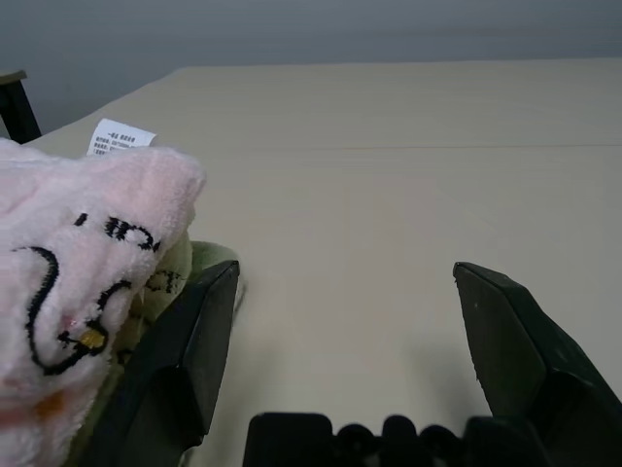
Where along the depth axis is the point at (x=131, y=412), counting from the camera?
The point at (x=131, y=412) has a depth from the camera of 66 mm.
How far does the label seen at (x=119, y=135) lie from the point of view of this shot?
The scene depth at the label seen at (x=119, y=135) is 145 mm.
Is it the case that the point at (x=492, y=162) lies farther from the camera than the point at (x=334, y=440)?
Yes.
